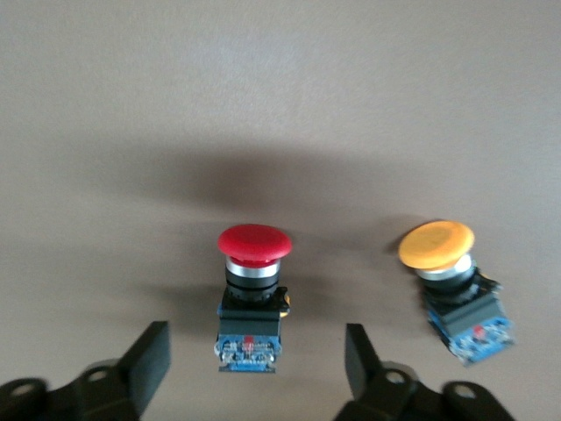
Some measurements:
How far is the orange-capped button at pixel 442,263 from where the picture was taken in centimeters?
Roughly 17.7 cm.
What distance is point 245,146 from the camera at in centimeters?
18.7 cm.
What's the camera depth reading for point 217,221 in centimeters?
Roughly 19.7 cm.
Could you check if point 516,388 is closer to the camera than 50 cm?
Yes
